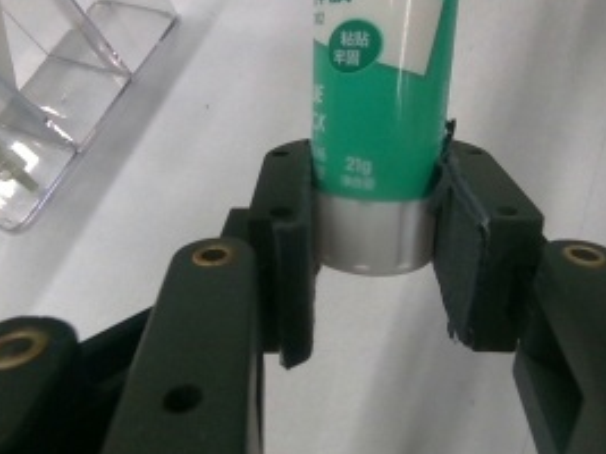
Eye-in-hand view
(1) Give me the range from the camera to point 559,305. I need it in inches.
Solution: about 2.7 inches
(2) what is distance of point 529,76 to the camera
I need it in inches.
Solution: about 7.0 inches
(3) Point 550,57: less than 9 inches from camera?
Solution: yes
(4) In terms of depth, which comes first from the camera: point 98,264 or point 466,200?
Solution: point 466,200
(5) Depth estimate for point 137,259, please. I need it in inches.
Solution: about 7.4 inches
